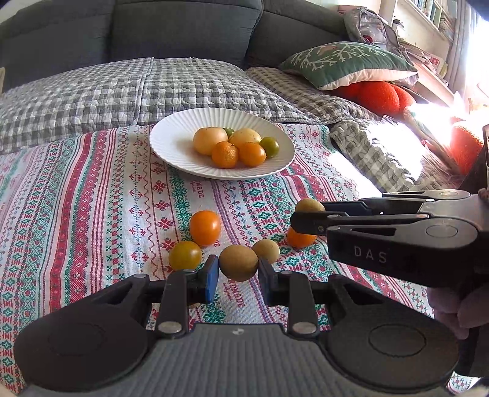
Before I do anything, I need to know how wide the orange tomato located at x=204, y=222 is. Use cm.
3.1 centimetres.
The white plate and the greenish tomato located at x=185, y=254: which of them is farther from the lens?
The white plate.
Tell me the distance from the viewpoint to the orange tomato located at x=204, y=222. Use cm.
22.2 centimetres.
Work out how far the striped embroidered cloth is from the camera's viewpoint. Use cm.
22.5 centimetres.
